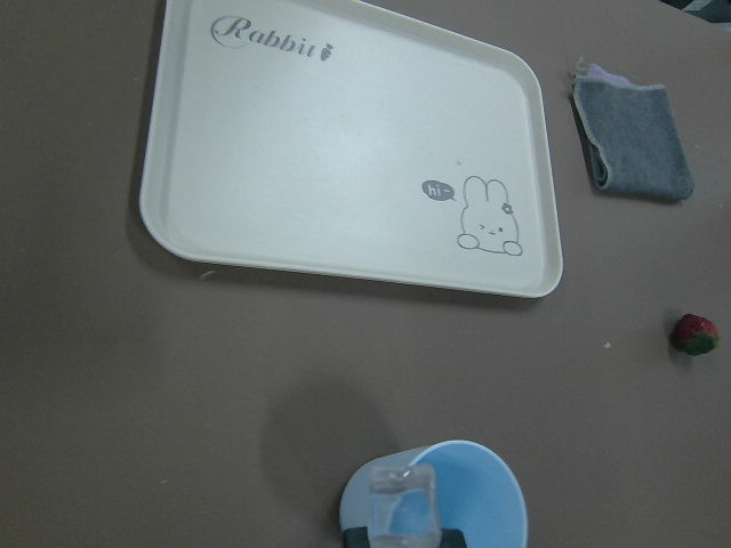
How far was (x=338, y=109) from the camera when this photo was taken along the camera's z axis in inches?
15.07

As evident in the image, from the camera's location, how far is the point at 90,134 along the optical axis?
307 millimetres

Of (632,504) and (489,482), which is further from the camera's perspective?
(632,504)

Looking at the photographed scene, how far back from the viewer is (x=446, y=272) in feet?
1.25

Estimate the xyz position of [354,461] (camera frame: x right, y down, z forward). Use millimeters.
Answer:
(-7, 110, 317)

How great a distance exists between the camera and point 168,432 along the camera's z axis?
280 mm

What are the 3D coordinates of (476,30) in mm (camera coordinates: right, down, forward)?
(98, -217, 467)

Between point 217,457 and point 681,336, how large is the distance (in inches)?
15.18

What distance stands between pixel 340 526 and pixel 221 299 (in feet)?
0.48

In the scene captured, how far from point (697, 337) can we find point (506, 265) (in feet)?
0.59

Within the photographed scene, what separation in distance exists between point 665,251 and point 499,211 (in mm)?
188

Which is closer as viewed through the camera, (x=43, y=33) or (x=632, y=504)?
(x=43, y=33)

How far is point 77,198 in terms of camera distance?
29.4cm

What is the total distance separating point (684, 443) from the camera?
17.02 inches

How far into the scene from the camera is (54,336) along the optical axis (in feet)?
0.89

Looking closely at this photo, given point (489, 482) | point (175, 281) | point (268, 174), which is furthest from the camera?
point (268, 174)

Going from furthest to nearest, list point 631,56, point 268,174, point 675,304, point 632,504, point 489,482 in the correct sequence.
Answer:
point 631,56 → point 675,304 → point 632,504 → point 268,174 → point 489,482

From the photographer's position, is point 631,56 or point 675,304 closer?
point 675,304

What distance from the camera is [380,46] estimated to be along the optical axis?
415 mm

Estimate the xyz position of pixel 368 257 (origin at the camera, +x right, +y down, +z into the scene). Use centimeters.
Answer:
(0.2, -1.3, 35.8)

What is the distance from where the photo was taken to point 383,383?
339 mm

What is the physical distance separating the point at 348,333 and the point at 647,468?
26.3 cm

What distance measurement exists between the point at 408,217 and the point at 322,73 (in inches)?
4.79
